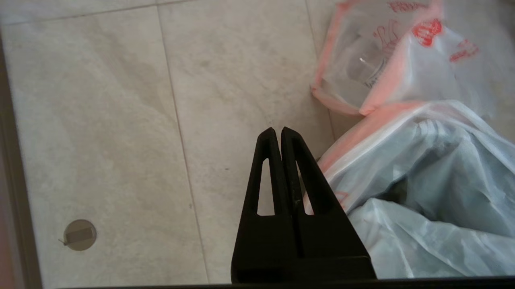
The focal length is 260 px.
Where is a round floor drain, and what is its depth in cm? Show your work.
Pixel: (79, 232)
Edge pixels: (63, 235), (95, 235)
Size in the image = 95 - 63 = 32 px
True size ~ 6.3 cm
Depth = focal length * true size / size in the image = 260 * 6.3 / 32 = 51.2 cm
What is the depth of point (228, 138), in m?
0.538
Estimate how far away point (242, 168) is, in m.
0.539
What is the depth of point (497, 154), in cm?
24.7
